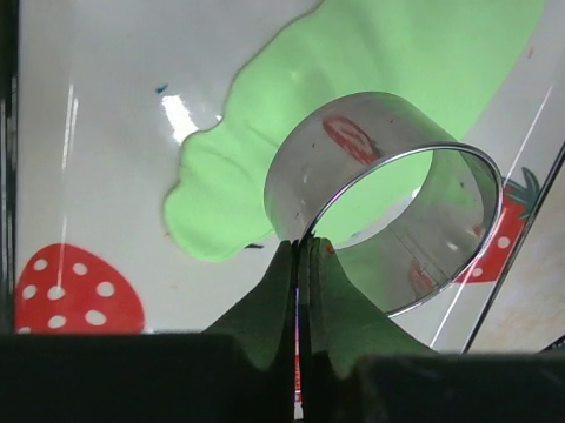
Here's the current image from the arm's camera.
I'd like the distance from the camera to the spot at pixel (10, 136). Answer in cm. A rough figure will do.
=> Approximately 18cm.
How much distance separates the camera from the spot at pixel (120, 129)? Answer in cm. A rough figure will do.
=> Approximately 19cm.
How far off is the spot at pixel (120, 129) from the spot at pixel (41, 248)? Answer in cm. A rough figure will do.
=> Approximately 6cm.
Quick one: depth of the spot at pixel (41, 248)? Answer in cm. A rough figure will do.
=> Approximately 21cm.
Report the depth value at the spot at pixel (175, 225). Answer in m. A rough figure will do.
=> Approximately 0.22m.
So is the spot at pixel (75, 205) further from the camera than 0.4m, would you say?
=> No.
